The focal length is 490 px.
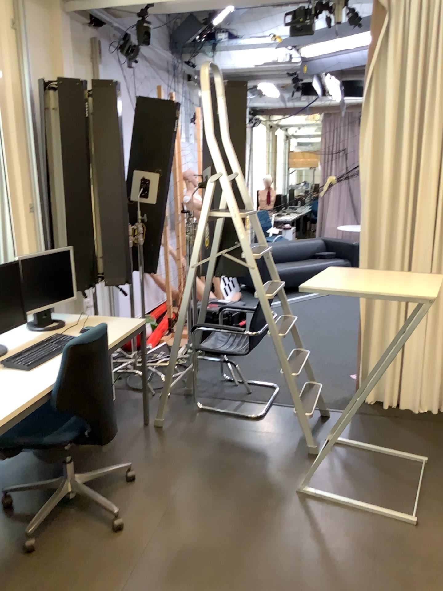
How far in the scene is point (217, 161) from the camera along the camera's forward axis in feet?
9.82

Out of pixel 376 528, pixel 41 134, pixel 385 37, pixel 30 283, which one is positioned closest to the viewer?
pixel 376 528

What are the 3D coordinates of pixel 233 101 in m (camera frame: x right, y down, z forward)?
(0.08, -1.26, 3.30)

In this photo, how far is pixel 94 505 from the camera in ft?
7.98

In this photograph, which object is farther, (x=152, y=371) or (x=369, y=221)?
(x=152, y=371)

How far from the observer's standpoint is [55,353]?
2.49 m

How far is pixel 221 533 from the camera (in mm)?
2260

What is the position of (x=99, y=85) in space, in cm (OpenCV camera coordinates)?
(-76, -127, 307)

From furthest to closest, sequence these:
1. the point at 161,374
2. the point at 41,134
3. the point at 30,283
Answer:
the point at 161,374, the point at 41,134, the point at 30,283

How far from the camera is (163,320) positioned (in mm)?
4703

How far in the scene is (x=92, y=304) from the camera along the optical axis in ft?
12.4

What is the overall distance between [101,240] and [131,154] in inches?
30.3

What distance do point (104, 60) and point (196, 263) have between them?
229 centimetres

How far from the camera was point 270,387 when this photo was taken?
386cm

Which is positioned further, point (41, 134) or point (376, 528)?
point (41, 134)

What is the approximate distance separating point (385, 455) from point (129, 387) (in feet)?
6.54

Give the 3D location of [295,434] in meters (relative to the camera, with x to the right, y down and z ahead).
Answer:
(0.48, 0.93, 3.13)

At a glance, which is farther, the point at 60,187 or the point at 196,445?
the point at 60,187

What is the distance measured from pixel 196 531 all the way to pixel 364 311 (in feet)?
6.25

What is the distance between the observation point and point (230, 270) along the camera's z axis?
3500mm

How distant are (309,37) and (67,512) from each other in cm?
337

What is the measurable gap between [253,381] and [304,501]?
60.7 inches

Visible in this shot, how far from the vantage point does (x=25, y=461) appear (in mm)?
2662
